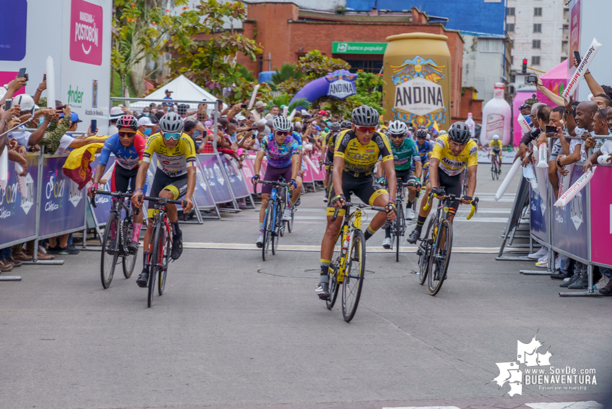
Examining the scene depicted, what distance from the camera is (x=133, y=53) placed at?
34969 millimetres

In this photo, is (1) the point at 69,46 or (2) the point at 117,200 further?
(1) the point at 69,46

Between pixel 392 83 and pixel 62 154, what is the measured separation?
5216 cm

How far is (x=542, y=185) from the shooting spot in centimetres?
1059

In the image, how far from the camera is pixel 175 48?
2969 cm

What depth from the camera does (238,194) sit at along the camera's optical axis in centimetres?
1880

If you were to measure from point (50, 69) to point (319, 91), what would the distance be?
2903 cm

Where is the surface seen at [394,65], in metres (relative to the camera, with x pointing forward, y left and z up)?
(60.28, -7.17, 11.18)

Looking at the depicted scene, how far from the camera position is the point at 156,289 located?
873 cm

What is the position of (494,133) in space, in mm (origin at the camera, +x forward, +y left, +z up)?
(67500, -17054, 6423)

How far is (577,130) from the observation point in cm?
981

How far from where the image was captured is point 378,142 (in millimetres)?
8031

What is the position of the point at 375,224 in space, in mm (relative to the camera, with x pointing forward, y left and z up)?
(8094, -757, -212)

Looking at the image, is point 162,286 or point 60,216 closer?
point 162,286

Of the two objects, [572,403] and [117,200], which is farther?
[117,200]

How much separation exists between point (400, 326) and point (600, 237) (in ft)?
9.84

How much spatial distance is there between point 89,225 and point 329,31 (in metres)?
53.2

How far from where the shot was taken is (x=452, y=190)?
1003 cm

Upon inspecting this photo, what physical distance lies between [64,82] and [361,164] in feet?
22.9

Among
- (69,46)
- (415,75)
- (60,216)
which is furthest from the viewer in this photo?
(415,75)

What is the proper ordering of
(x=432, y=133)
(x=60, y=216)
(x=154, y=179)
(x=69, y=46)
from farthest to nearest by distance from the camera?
(x=432, y=133) > (x=69, y=46) > (x=60, y=216) > (x=154, y=179)

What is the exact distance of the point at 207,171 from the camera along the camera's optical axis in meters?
16.9

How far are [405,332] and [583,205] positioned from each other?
11.3 feet
